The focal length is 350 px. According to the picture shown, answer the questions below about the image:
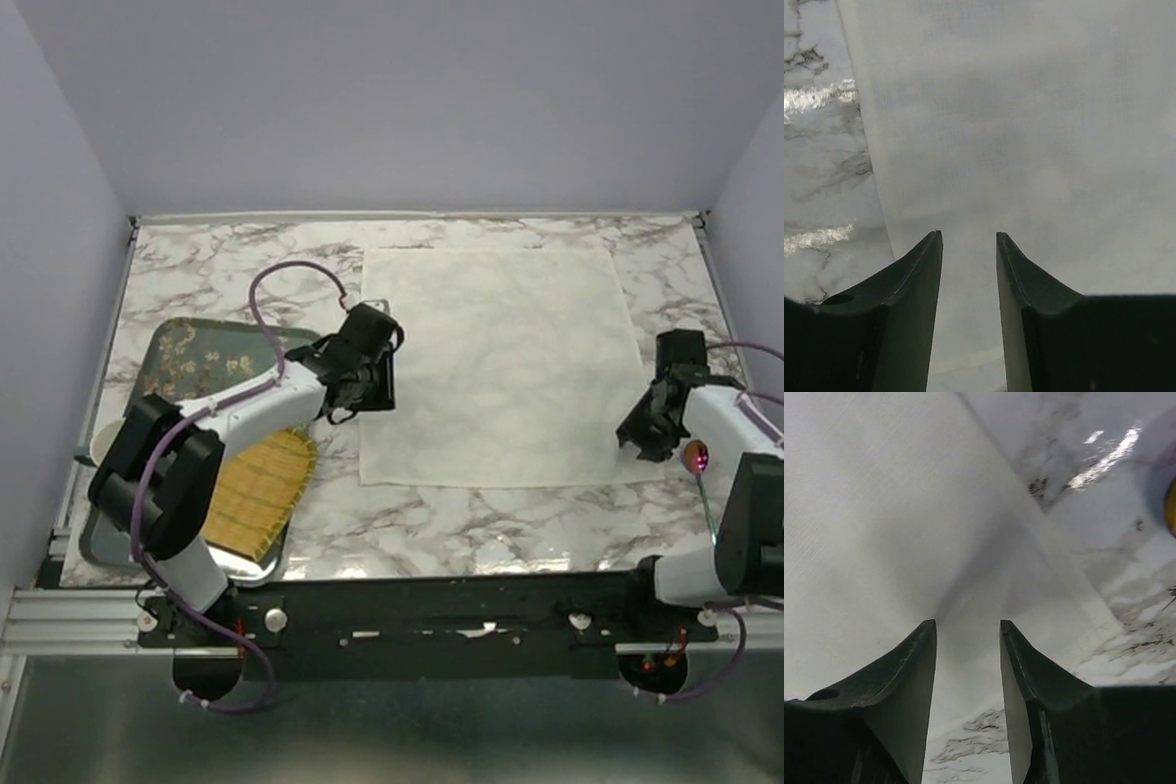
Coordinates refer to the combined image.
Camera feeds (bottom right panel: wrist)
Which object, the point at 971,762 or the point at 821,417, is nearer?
the point at 821,417

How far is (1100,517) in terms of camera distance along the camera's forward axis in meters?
0.133

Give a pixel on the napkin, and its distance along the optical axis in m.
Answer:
[810,502], 0.139 m

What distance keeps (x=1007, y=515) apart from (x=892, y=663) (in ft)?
0.234

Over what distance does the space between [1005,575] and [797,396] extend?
10.1cm

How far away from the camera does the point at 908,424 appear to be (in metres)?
0.121

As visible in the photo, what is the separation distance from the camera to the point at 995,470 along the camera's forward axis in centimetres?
12.7

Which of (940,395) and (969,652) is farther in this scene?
(969,652)

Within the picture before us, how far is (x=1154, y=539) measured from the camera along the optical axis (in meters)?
0.136

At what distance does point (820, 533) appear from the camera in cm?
14.6

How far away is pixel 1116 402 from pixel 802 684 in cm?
20.3

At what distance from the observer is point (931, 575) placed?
6.00 inches

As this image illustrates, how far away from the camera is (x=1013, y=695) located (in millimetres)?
94

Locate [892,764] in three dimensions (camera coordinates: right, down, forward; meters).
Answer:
(-0.020, 0.040, 0.078)

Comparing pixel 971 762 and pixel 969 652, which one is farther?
pixel 971 762

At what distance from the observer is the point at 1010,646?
0.111 metres

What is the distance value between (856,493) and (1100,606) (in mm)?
113

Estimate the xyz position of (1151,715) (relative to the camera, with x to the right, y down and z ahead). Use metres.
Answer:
(0.016, 0.012, 0.032)
